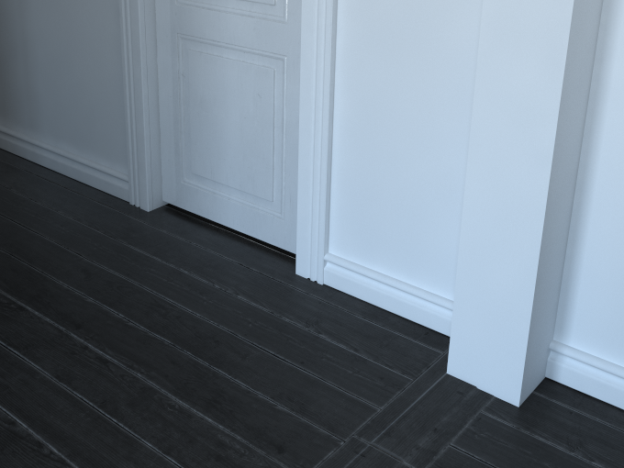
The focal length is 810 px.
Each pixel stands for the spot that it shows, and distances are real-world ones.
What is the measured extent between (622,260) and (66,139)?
97.4 inches

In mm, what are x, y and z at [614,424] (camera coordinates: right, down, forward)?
(807, 503, 2295)

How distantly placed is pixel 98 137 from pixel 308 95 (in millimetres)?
1261

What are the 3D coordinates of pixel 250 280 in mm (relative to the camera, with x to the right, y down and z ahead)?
(-219, 163, 2911)

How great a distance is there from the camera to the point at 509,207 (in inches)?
84.1

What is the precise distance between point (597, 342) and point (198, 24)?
5.70 ft

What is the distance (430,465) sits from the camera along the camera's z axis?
2.12m

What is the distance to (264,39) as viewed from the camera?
278 cm

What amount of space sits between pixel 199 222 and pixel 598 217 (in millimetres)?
1651

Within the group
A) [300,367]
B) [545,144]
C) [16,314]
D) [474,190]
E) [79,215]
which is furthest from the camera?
[79,215]

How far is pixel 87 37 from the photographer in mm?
3309

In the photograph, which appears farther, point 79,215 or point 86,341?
point 79,215

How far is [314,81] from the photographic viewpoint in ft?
8.56

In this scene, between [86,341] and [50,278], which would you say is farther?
[50,278]

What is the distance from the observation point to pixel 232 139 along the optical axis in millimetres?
3048

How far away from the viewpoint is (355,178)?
268 cm

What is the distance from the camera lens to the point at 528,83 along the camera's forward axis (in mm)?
1980

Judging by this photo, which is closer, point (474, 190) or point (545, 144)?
point (545, 144)

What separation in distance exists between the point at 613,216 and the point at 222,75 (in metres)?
1.47

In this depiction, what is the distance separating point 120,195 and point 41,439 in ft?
5.00

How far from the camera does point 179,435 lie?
2177 millimetres

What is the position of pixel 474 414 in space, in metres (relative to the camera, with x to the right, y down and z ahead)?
(0.44, 0.48, 2.30)

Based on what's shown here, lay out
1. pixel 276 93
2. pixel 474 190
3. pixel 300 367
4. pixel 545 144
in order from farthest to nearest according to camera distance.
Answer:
pixel 276 93
pixel 300 367
pixel 474 190
pixel 545 144
